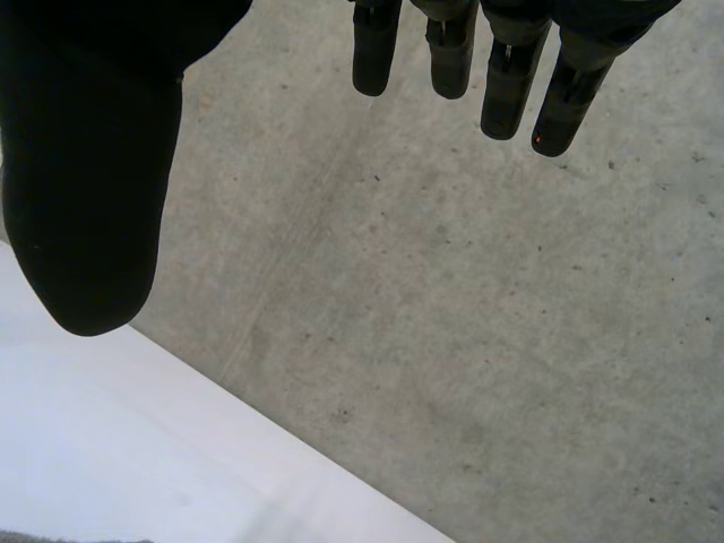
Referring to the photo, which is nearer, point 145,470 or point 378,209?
point 145,470

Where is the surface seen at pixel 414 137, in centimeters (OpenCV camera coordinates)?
(8.6, -19.9, 68.1)

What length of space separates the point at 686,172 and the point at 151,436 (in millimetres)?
786

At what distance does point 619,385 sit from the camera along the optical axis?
0.623m

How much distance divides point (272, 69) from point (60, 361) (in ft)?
1.764

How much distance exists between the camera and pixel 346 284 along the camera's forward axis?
0.704m

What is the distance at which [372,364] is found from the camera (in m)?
0.695

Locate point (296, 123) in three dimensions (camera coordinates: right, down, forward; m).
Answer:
(-0.099, -0.233, 0.720)

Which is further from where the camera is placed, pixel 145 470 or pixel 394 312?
pixel 394 312

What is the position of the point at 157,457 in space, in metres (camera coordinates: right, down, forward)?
(-0.236, 0.224, 0.523)

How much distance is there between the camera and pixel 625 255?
621mm

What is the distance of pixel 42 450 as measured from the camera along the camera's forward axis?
1.474 feet

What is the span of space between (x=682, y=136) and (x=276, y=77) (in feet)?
1.986

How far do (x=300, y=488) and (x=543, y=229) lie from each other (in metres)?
0.501

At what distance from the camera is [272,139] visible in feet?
2.391

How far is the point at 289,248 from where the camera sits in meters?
0.724

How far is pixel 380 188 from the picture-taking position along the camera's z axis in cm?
69.2

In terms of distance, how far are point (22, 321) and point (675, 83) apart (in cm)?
97.6

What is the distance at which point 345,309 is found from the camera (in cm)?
70.4

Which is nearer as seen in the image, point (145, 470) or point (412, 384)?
point (145, 470)

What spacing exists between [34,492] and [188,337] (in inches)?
14.44
